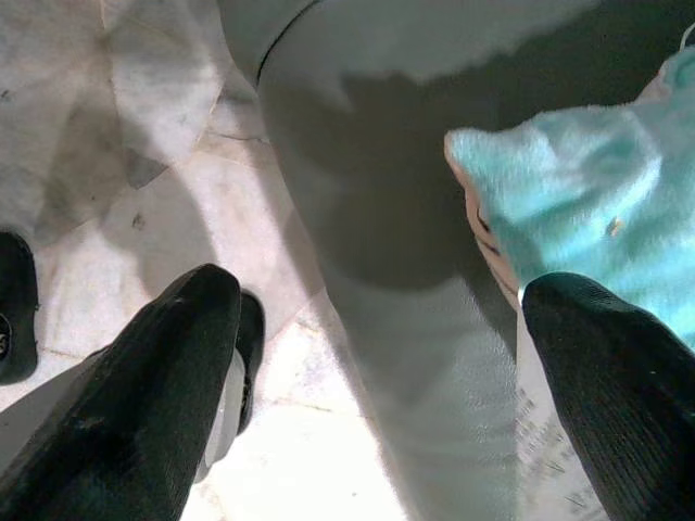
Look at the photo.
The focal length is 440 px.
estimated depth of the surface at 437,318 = 9 inches
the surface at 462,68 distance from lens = 8 inches
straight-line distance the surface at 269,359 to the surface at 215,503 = 9 inches
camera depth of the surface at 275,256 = 25 inches
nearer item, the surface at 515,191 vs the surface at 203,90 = the surface at 515,191
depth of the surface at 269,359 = 26 inches
